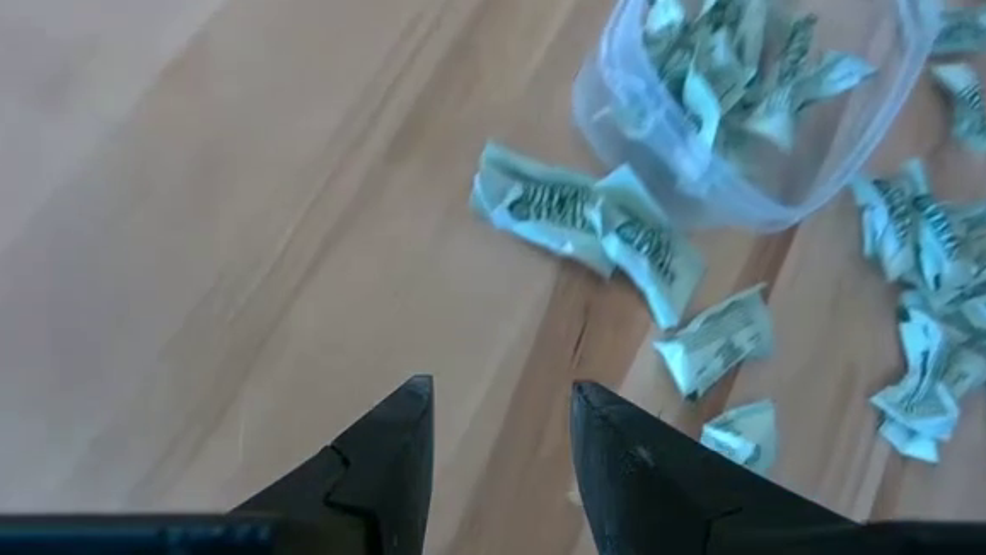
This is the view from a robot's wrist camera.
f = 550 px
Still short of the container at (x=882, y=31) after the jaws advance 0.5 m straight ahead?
No
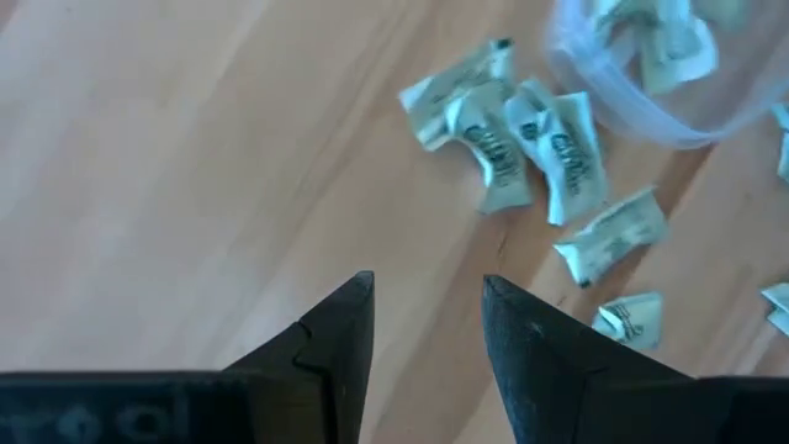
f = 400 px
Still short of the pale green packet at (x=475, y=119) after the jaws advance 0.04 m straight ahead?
Yes
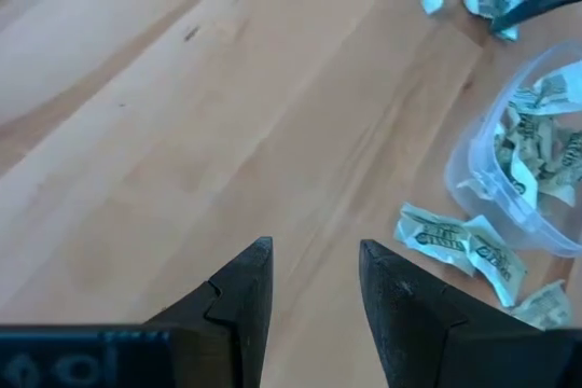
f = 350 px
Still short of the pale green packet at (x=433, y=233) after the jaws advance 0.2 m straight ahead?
No
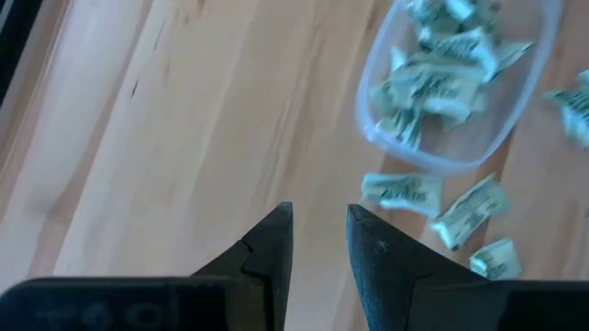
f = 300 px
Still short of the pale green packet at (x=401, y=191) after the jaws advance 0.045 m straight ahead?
Yes
